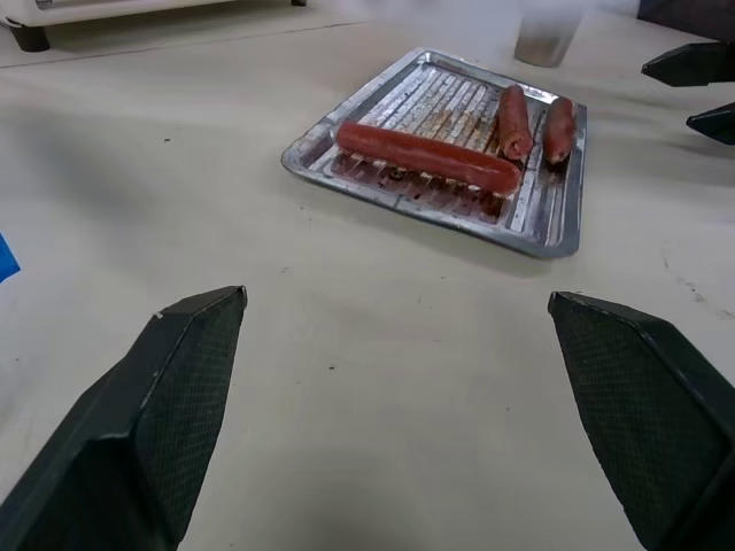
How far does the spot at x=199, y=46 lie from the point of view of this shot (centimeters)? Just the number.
34.3
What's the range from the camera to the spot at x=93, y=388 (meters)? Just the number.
0.061
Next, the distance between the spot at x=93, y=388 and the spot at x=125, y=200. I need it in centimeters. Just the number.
16.0
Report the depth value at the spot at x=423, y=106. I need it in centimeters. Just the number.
30.3
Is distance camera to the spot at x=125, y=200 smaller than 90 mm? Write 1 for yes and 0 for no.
0
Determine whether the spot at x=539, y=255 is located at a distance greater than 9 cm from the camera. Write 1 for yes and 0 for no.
1
